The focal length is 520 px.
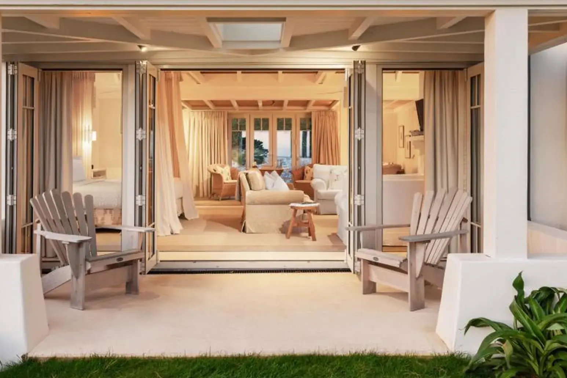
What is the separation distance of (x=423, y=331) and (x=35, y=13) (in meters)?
3.43

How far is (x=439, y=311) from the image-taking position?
12.6 ft

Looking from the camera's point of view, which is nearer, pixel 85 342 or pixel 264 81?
pixel 85 342

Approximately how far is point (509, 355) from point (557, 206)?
2878 mm

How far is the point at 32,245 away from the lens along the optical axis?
570 cm

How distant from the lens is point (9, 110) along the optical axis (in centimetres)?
508

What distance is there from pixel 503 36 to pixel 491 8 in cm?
20

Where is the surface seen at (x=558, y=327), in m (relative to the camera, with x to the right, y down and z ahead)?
(1.49, 0.73, 2.98)

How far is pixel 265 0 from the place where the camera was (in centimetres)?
326

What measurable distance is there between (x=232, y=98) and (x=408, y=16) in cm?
725

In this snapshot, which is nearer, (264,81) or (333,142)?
(264,81)

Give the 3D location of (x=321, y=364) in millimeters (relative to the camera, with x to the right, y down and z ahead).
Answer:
(221, 1025, 3262)

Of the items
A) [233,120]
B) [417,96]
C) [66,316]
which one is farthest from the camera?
[233,120]

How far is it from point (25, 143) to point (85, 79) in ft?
11.4

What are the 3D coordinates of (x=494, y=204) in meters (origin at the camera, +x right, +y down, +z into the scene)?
(1.37, 0.08, 3.45)

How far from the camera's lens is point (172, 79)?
818cm

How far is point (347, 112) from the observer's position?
552 cm

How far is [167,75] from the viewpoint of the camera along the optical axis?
8.00m

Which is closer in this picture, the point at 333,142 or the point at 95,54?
the point at 95,54

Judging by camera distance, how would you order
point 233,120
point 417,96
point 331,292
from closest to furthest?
point 331,292, point 417,96, point 233,120

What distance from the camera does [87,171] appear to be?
9.44 metres

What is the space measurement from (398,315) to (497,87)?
73.3 inches

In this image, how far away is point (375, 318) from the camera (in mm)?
4060
